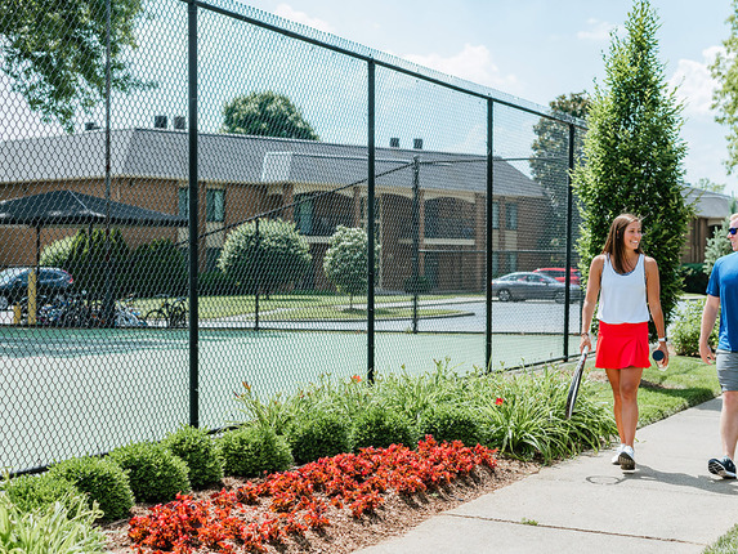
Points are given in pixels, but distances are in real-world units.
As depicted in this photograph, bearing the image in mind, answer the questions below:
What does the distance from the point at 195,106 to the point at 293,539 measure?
3.13 m

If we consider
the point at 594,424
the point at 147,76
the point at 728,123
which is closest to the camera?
the point at 147,76

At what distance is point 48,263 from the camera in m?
6.59

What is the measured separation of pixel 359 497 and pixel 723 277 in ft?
11.0

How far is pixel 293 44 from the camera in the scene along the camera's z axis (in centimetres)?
720

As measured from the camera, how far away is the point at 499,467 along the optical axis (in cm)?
648

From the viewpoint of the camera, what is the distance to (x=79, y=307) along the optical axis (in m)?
7.04

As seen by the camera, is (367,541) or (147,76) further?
(147,76)

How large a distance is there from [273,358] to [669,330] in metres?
8.18

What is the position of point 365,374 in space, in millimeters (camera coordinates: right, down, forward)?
(-37, 951, 8427)

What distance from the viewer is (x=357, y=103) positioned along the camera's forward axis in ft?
26.0

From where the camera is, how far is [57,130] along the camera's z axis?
560cm

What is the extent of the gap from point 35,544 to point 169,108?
3.41 meters

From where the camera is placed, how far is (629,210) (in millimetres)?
10480

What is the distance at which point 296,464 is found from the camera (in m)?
6.38

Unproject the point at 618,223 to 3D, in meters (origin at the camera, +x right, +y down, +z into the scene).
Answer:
(1.96, -0.42, 6.68)

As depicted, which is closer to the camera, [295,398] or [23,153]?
[23,153]

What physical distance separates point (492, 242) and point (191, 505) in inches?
260

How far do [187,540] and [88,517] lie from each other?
51 centimetres

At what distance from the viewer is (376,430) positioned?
6591mm

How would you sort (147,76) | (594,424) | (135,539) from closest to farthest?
(135,539), (147,76), (594,424)

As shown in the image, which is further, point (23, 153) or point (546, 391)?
point (546, 391)

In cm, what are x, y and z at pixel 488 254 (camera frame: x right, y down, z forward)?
(143, -27, 1022)
